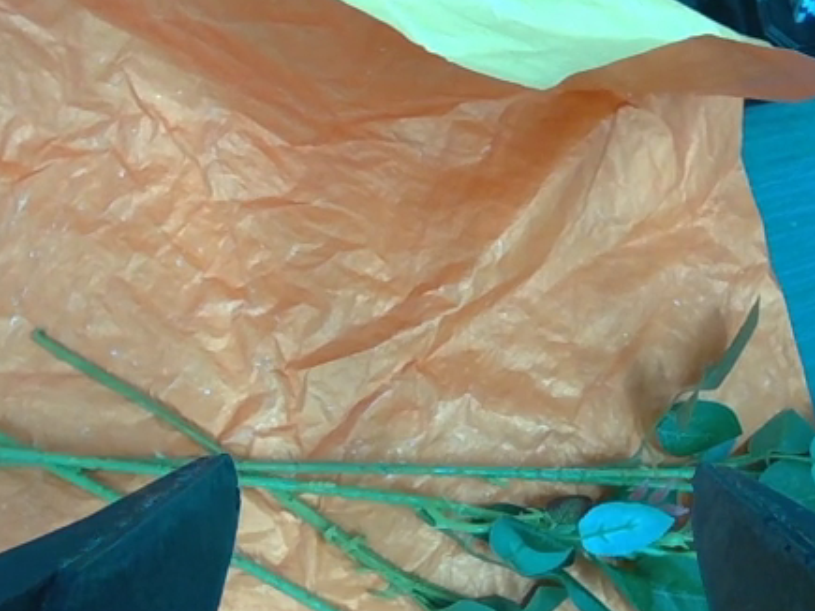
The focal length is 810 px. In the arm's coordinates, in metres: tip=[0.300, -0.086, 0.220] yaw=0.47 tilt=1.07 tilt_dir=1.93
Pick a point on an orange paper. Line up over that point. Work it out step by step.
Orange paper: at (70, 130)
Where the gripper would land: (368, 506)
Error right in the picture ≈ -0.130 m
Error up in the picture ≈ 0.155 m
Picture right, in the arm's axes = (cos(yaw), sin(yaw)) = (cos(0.47), sin(0.47)) = (0.892, 0.453)
Picture up, in the arm's axes = (-sin(yaw), cos(yaw)) = (-0.453, 0.892)
Move = error right · picture right + error up · picture up = -0.130 · (0.892, 0.453) + 0.155 · (-0.453, 0.892) = (-0.186, 0.079) m
Goal = tip + move = (0.300, -0.086) + (-0.186, 0.079) = (0.114, -0.007) m
Length of the move = √((-0.186)² + 0.079²) = 0.202 m
Lined up to begin with (within 0.02 m)? 0.202 ≥ 0.02, so no
